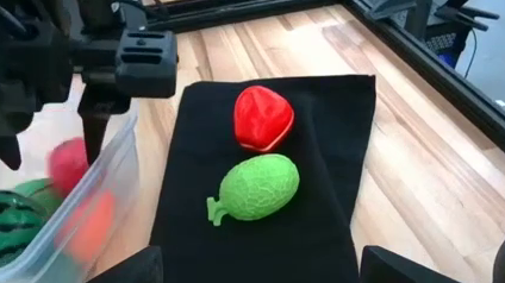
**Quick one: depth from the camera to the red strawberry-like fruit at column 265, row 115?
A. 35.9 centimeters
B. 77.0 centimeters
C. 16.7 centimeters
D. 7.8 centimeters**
A

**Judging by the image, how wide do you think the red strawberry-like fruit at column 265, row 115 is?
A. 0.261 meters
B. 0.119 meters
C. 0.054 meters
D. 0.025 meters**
C

